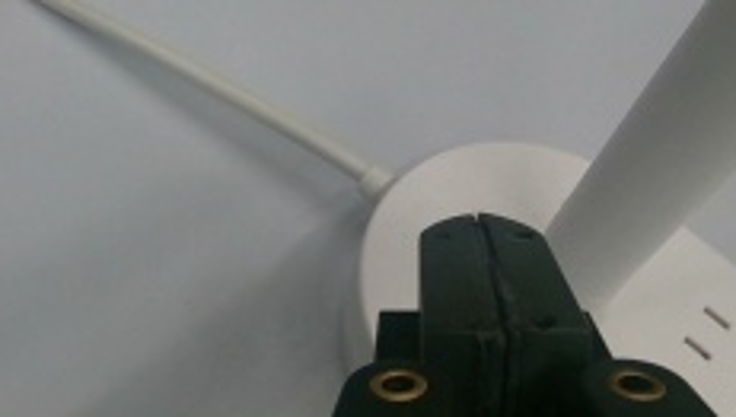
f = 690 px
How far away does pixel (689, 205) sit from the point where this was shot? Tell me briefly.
Depth: 5.0 in.
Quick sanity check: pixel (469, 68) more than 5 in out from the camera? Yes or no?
Yes
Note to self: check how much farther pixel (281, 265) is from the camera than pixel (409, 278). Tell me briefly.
Close to 1.2 in.
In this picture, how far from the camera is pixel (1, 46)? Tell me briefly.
Roughly 9.0 in from the viewpoint.
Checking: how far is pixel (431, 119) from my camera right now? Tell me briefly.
About 9.6 in from the camera.
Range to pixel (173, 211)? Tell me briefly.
Depth: 8.1 in.
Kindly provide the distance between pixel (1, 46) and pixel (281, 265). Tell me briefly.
roughly 4.7 in
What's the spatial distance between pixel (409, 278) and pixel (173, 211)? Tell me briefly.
Approximately 3.0 in.
